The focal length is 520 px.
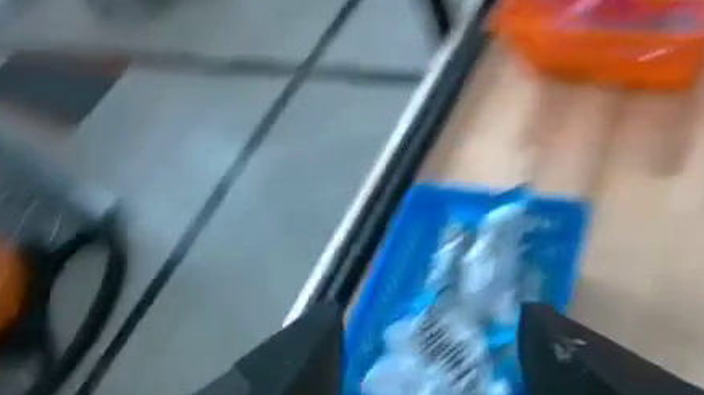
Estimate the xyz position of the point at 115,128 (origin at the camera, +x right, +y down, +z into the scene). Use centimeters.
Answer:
(-112.2, -32.5, 260.6)

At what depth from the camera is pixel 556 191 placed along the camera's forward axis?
14.13 inches

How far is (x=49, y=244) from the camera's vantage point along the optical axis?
7.231ft

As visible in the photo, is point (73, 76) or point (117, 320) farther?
point (73, 76)

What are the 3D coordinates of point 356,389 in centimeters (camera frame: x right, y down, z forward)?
(0.2, 10.6, 28.2)

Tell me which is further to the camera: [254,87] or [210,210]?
[254,87]

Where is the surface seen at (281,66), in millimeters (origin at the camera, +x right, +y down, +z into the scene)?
(-293, -552, 2302)

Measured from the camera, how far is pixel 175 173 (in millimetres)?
2173

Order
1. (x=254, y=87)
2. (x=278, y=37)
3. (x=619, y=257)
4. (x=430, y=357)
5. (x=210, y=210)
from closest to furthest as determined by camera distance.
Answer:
(x=430, y=357) → (x=619, y=257) → (x=210, y=210) → (x=254, y=87) → (x=278, y=37)

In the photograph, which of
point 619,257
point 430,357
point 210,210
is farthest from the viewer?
point 210,210

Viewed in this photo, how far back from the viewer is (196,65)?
264.3 cm

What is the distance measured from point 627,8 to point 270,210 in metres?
1.48

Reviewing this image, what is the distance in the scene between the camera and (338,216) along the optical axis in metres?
1.64

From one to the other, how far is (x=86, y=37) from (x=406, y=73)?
2432 mm

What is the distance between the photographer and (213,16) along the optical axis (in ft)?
9.42

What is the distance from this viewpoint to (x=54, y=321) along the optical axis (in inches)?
76.54

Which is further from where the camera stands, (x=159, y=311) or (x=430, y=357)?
(x=159, y=311)

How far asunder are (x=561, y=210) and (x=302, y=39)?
2220 millimetres

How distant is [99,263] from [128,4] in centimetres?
209.9

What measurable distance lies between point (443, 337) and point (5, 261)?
214.8 centimetres

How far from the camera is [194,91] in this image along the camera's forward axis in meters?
2.50

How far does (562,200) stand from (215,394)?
10.14 inches

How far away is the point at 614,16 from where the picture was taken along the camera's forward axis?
415 millimetres
